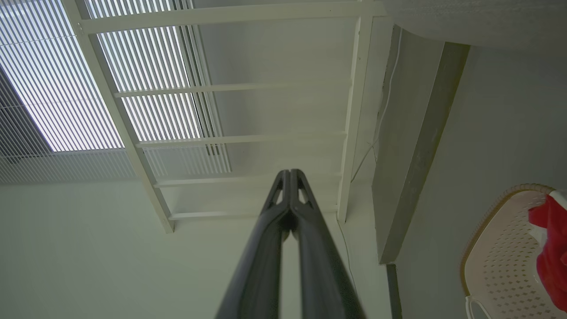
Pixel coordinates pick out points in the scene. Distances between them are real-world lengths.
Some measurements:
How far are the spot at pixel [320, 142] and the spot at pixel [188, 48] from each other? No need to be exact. 68cm
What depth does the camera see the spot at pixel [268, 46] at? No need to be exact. 87cm
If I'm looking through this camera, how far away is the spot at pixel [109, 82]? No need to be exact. 70cm
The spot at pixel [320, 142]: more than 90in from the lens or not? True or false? False
